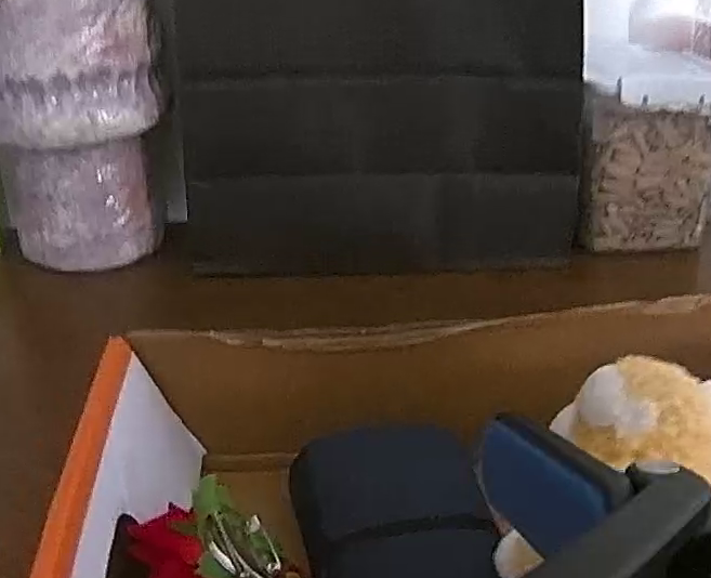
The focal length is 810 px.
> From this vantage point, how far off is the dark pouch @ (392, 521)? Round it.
28 cm
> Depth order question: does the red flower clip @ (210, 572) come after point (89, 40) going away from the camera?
no
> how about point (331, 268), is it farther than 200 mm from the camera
yes
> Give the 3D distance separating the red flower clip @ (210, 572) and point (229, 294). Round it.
29 cm
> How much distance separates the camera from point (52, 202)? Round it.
52 cm
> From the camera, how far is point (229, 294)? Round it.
52 cm
